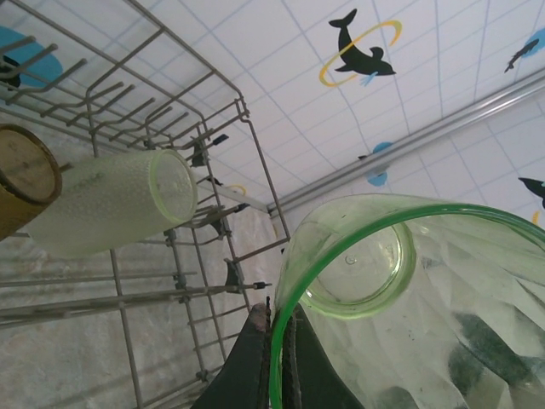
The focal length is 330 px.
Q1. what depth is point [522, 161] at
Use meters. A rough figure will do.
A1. 0.67 m

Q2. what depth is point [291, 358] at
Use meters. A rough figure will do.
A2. 0.07 m

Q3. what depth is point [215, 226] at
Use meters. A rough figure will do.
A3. 0.45 m

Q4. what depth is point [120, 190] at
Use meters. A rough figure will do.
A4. 0.23 m

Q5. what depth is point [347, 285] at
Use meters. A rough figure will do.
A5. 0.16 m

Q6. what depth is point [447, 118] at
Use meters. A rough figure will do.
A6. 0.72 m

